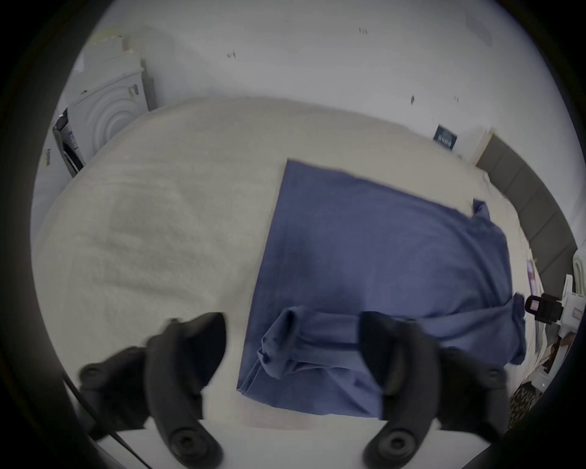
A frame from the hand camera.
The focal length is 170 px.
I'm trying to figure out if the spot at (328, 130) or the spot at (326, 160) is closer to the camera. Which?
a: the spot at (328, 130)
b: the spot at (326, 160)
b
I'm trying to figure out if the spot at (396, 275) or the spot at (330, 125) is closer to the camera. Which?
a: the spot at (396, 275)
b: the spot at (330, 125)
a
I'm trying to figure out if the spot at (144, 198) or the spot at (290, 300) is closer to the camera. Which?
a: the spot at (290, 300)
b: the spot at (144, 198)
a
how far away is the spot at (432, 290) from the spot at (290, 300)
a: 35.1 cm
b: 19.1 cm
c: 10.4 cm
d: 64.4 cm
b
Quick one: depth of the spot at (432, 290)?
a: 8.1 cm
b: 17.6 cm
b
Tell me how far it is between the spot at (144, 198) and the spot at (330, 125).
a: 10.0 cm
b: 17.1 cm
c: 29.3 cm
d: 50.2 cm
d
